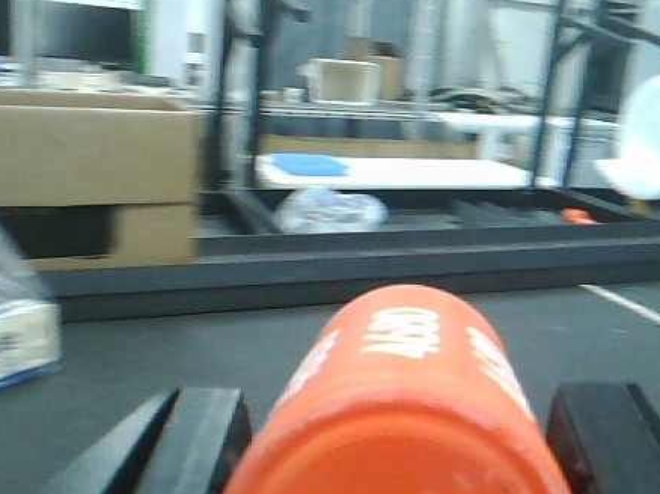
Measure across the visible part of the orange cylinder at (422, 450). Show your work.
Actual span ≈ 3.6 cm
Edges: (246, 450), (549, 450)
Apparent span = 549 − 246 = 303 px
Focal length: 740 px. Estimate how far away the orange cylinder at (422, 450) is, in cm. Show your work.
Depth = focal length × actual span / apparent span = 740 × 3.6 / 303 = 8.8 cm
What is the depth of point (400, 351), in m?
0.105
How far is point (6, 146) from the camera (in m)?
0.964
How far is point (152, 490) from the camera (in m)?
0.087
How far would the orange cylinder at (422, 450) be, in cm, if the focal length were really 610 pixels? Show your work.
Depth = focal length × actual span / apparent span = 610 × 3.6 / 303 = 7.2 cm
